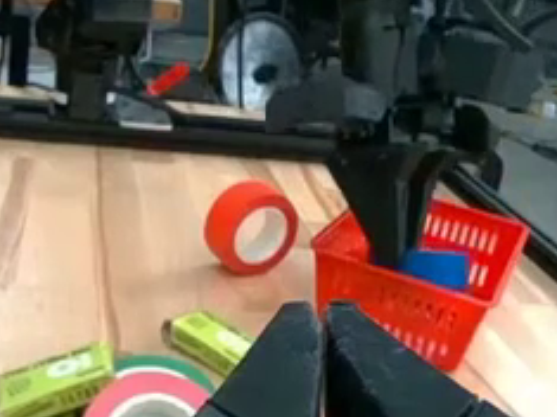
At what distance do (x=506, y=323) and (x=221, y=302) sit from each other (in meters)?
0.205

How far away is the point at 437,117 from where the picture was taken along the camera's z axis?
463 mm

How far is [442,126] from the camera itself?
0.466 metres

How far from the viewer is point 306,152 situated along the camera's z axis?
0.810m

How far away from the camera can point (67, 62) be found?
725 mm

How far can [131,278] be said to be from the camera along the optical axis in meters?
0.515

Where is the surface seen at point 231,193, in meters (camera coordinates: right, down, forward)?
(-0.033, -0.010, 0.531)

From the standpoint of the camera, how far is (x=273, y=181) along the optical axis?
73.7cm

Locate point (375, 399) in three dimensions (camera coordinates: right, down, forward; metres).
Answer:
(0.010, 0.019, 0.078)

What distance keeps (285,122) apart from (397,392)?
1.148ft

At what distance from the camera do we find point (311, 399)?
0.076 m

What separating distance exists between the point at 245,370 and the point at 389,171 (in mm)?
369

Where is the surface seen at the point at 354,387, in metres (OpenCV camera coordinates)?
(0.008, 0.020, 0.084)

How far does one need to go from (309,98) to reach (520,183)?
329.6 centimetres

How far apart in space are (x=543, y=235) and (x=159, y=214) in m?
0.329

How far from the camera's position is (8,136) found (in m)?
0.724

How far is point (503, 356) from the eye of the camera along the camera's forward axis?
506 millimetres
